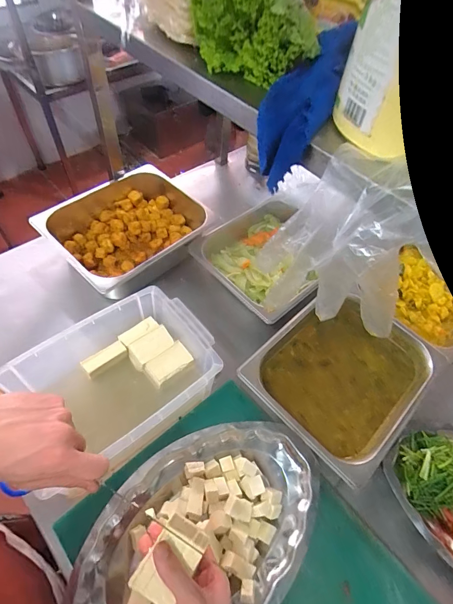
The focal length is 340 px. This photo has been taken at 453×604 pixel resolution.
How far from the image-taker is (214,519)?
0.50m

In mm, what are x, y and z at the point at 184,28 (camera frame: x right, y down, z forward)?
(-60, -385, 485)

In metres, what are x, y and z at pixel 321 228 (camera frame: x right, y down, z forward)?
(0.103, -0.080, 0.376)

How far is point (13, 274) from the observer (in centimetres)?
82.8

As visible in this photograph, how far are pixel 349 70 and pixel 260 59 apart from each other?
12.8 centimetres

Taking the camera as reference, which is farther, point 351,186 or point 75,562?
point 75,562

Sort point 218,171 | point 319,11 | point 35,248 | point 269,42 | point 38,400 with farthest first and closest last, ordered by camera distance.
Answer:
point 218,171 > point 35,248 > point 319,11 > point 269,42 > point 38,400

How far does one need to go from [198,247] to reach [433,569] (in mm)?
770

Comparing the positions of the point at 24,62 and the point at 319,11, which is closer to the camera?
the point at 319,11

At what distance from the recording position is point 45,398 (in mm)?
354

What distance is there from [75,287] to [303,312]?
1.698 ft

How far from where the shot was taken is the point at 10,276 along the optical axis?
823 millimetres

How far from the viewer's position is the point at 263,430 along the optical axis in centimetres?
58.2

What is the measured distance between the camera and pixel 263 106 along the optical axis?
411 mm

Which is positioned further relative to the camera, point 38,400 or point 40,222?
point 40,222

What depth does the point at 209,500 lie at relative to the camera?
0.52 m

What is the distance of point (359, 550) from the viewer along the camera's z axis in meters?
0.54

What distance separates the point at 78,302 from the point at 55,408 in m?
0.47

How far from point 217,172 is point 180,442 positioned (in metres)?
0.90

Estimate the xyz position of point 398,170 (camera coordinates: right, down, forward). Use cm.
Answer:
(16.6, -12.7, 33.3)

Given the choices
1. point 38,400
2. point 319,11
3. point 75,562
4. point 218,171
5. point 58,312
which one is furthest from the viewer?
point 218,171

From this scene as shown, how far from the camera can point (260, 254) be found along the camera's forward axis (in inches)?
17.57

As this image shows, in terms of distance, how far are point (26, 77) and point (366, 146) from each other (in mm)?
2595
